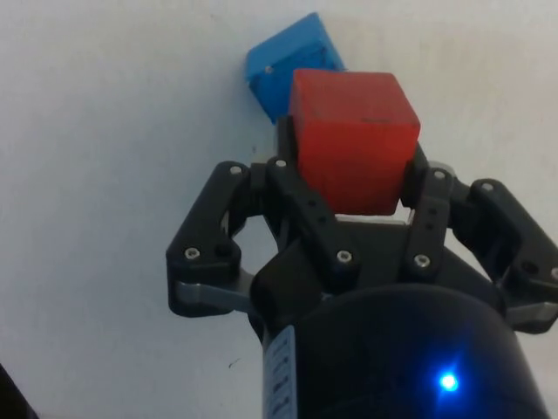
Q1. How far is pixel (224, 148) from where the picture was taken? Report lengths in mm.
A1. 392

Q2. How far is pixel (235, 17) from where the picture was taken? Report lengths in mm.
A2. 337

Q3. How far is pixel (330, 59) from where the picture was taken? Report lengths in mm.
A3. 303

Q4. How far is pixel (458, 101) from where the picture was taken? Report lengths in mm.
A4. 370

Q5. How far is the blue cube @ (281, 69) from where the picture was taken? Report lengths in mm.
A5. 307

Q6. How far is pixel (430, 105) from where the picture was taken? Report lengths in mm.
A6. 371

